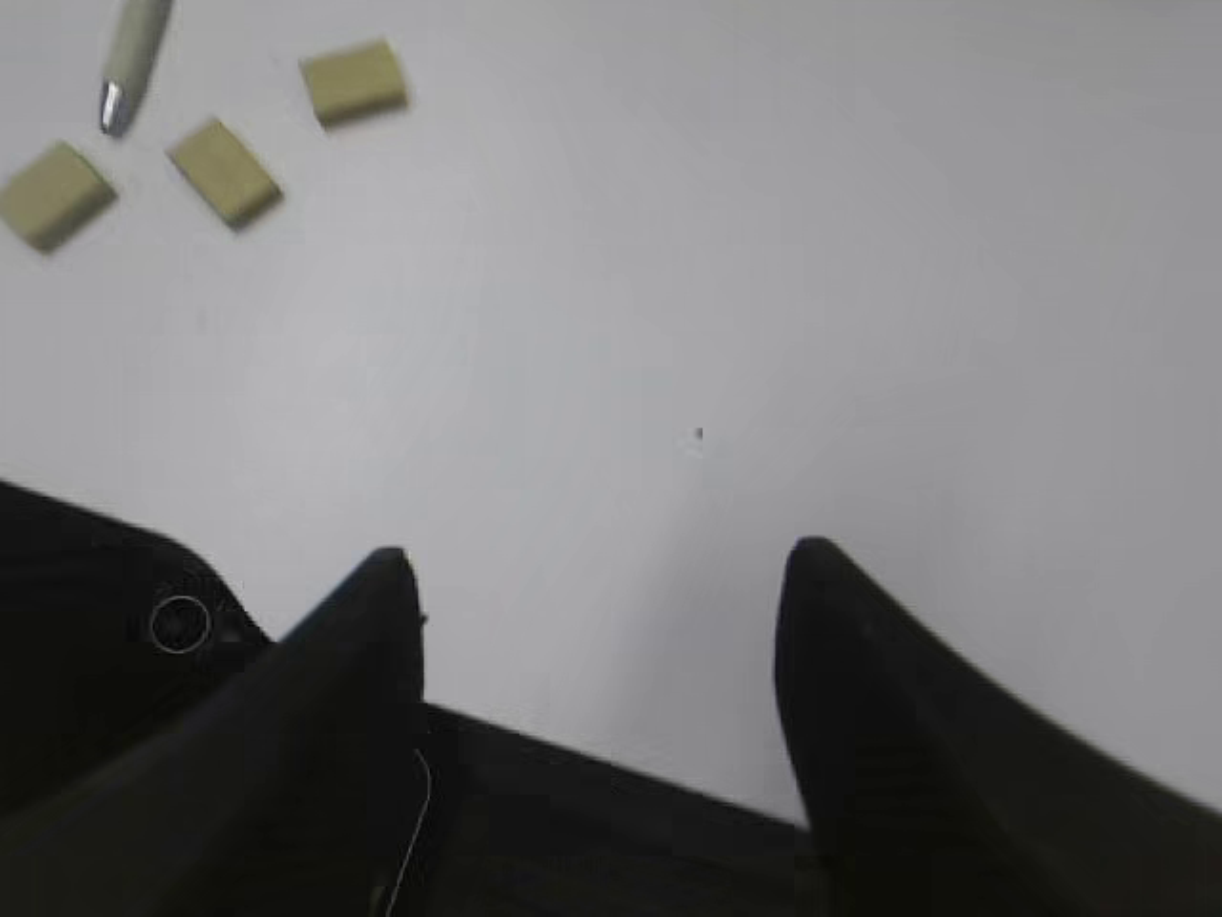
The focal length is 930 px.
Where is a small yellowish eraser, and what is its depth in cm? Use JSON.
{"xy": [58, 191], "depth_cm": 30.2}
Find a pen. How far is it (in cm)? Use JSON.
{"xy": [121, 96], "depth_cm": 31.3}
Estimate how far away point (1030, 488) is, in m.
0.333
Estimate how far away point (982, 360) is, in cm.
33.7
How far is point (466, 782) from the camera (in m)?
0.302
